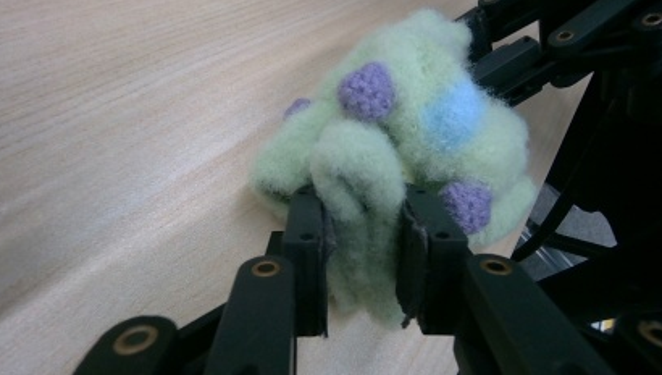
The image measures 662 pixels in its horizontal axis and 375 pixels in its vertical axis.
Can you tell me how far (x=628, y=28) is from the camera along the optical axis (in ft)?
0.39

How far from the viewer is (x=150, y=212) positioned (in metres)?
0.10

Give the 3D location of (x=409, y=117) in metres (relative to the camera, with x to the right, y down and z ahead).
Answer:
(0.020, -0.018, 0.090)

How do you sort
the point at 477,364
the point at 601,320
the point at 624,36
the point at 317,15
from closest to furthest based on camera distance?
the point at 477,364 → the point at 624,36 → the point at 317,15 → the point at 601,320

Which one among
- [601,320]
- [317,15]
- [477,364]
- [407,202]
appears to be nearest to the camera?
[477,364]

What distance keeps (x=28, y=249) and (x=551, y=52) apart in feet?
0.56

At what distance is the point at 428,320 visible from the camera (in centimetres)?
7.2

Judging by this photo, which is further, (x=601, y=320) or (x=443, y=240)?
(x=601, y=320)

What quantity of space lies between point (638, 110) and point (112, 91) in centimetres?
23.6

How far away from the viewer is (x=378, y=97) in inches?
3.34

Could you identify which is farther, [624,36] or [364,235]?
[624,36]

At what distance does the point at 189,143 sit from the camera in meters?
0.11

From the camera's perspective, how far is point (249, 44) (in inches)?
5.44

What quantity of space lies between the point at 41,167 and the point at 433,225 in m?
0.10

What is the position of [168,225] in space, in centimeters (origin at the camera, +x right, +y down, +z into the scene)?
(-4.6, 1.1, 9.9)

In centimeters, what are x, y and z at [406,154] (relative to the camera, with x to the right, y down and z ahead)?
(2.0, -0.9, 9.3)

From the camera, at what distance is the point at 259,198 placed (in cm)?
10.9

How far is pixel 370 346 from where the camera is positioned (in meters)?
0.11

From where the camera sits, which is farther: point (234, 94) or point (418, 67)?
point (234, 94)

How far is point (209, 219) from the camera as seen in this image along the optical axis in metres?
0.10

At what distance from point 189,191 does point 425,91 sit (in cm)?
7.3

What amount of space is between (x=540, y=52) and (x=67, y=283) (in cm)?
16.4
